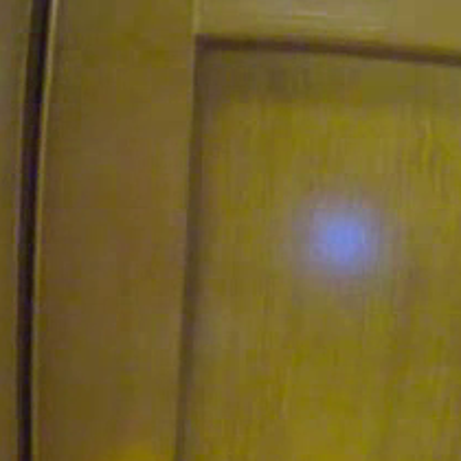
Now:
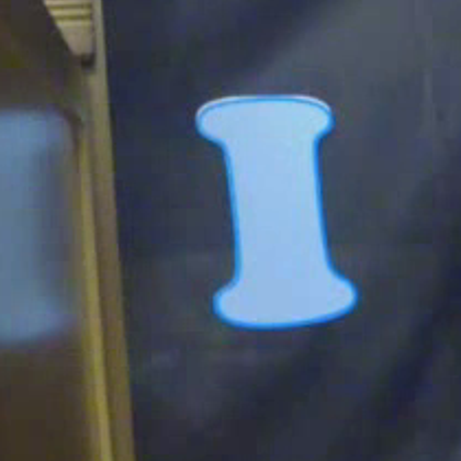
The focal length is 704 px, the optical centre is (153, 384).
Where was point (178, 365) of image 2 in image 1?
out of view
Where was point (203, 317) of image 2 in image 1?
out of view
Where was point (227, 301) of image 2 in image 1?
out of view
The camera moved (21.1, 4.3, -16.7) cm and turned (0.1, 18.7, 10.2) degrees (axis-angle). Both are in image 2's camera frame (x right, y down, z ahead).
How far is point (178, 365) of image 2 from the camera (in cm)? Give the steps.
Same point in image 1: out of view, so can't triangulate
Estimated depth ≈ 82.9 cm
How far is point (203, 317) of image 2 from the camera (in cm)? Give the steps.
Same point in image 1: out of view, so can't triangulate
Estimated depth ≈ 81.7 cm
